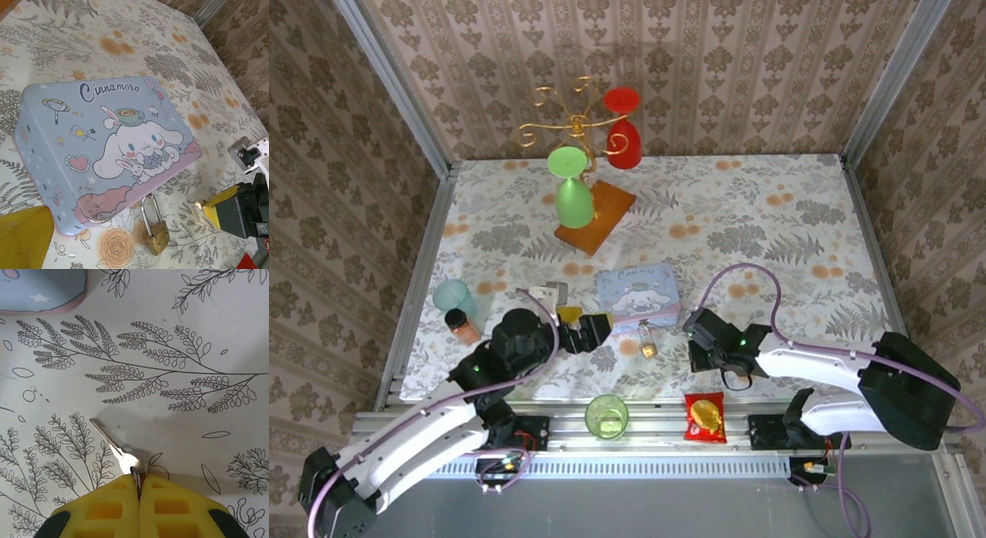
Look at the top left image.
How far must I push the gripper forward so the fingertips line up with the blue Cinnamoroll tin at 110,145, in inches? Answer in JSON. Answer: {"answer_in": 4.1}
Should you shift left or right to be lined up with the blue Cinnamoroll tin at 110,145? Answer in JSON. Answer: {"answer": "left"}
